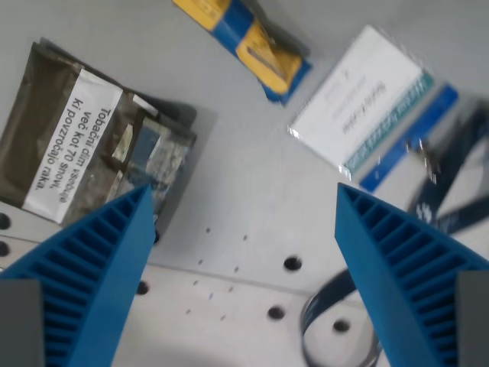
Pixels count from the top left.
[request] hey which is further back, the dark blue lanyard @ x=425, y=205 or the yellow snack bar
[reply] dark blue lanyard
